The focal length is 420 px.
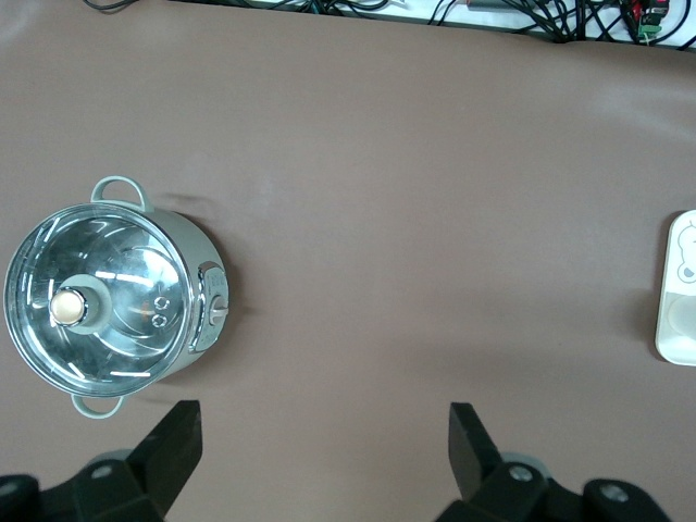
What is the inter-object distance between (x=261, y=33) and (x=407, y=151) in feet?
0.928

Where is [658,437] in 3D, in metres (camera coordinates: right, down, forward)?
(0.445, 0.249, 0.606)

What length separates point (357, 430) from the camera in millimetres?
630

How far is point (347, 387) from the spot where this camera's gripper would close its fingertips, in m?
0.482

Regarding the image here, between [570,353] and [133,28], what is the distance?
818 mm

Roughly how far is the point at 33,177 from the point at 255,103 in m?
0.368

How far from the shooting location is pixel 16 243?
0.656 m

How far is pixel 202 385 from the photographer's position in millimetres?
644

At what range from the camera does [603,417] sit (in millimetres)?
610

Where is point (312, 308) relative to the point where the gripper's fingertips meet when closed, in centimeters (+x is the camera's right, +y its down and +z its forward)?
(-4.8, 0.2, 46.8)

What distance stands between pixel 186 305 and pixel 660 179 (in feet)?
2.207

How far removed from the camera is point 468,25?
2.027 feet

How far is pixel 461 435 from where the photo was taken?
0.432 ft

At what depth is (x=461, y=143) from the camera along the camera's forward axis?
2.017 feet

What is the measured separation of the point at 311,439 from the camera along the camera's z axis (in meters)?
0.635

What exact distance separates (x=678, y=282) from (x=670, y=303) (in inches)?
1.32

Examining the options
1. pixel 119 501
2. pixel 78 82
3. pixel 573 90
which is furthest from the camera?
pixel 78 82

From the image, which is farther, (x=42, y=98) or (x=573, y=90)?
(x=42, y=98)

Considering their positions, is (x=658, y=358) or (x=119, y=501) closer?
(x=119, y=501)

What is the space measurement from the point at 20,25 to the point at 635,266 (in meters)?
0.994

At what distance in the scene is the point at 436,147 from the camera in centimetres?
61.7

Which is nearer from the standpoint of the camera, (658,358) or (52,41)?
(658,358)

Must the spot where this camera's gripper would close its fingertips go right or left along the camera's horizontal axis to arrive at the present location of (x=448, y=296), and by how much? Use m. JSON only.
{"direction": "right", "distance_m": 0.153}

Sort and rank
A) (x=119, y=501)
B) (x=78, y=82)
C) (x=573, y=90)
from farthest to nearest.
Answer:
(x=78, y=82) > (x=573, y=90) > (x=119, y=501)

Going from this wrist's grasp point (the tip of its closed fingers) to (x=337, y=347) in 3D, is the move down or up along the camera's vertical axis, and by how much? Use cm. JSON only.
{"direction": "down", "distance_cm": 6.0}

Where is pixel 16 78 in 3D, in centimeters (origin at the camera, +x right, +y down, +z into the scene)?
(-51.9, -29.0, 65.0)

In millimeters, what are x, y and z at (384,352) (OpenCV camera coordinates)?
(49, 130, 627)
